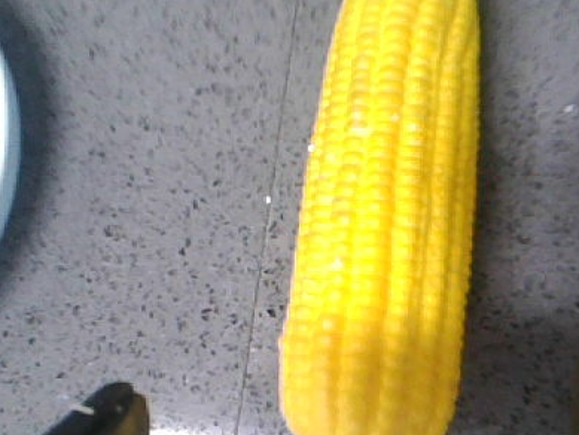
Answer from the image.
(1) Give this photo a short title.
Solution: Yellow corn on speckled grey
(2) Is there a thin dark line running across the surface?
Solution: Yes, there is.
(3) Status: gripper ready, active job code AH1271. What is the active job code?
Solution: AH1271
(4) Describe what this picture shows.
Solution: A bright yellow ear of corn lies on a grey speckled surface, with a pale blue curved edge at the left and a dark object at the bottom left.
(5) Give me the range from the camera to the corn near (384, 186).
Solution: 19.1cm
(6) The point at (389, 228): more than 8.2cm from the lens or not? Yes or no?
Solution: yes
